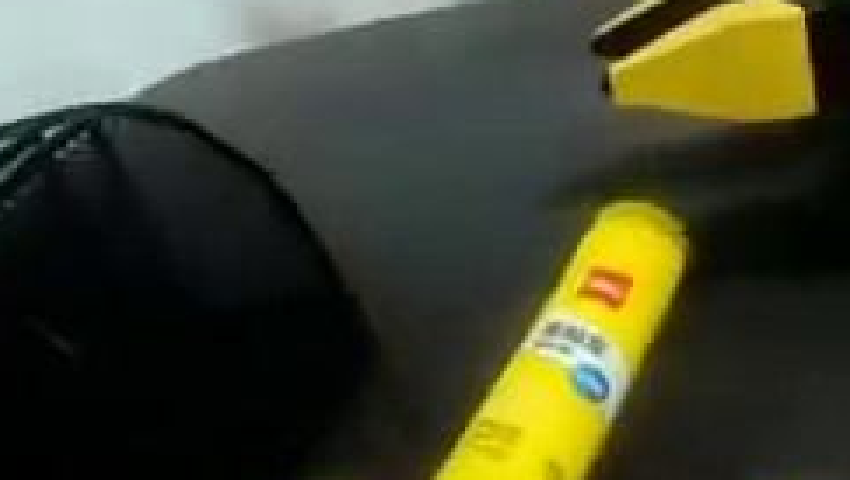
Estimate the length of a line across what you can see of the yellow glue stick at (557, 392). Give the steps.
Actual span ≈ 2.8 cm
Opposite edges: (509, 362), (610, 425)
Span in the image = sqrt((610 - 509)^2 + (425 - 362)^2) = 119 px
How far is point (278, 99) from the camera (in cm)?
46.1
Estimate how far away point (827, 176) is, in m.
0.244
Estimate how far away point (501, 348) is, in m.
0.216
